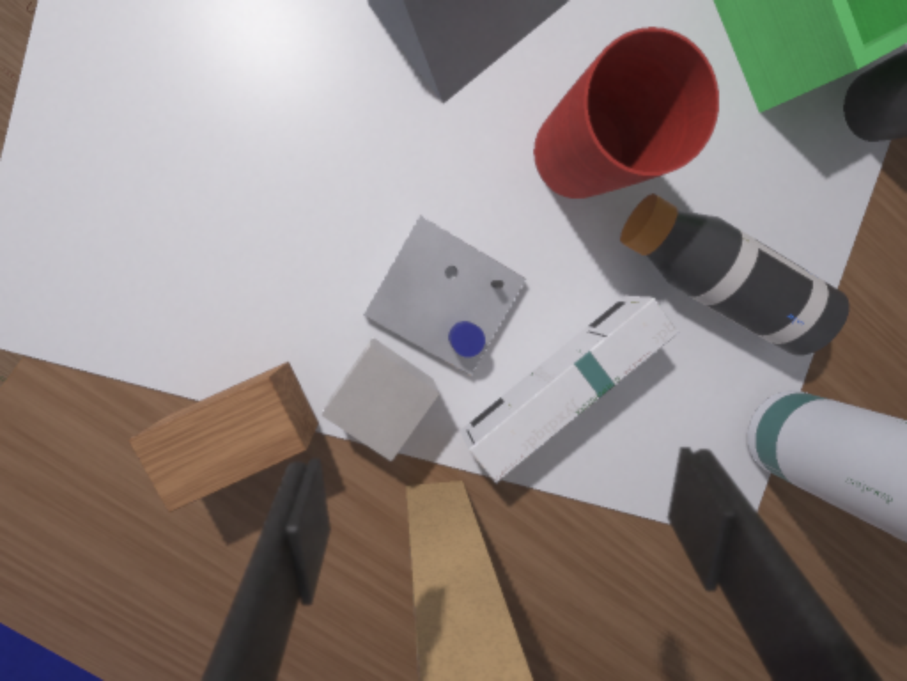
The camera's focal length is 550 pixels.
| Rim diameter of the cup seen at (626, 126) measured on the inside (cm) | 5.4 |
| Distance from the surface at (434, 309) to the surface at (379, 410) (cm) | 6.4 |
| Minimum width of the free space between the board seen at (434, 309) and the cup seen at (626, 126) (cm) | 5.0 |
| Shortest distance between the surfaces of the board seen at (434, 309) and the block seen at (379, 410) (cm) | 0.9 |
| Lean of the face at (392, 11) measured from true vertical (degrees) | 0 |
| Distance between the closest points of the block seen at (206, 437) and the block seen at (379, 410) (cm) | 1.2 |
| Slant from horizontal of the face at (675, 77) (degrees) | 89 |
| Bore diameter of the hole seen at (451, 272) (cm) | 0.7 |
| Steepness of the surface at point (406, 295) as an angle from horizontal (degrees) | 0 |
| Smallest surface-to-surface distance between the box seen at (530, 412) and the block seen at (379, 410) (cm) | 3.0 |
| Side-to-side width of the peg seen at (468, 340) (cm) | 1.8 |
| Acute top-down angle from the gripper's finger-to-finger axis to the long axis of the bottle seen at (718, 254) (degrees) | 30 |
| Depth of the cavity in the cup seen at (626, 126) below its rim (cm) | 8.5 |
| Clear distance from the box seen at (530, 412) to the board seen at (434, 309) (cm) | 2.3 |
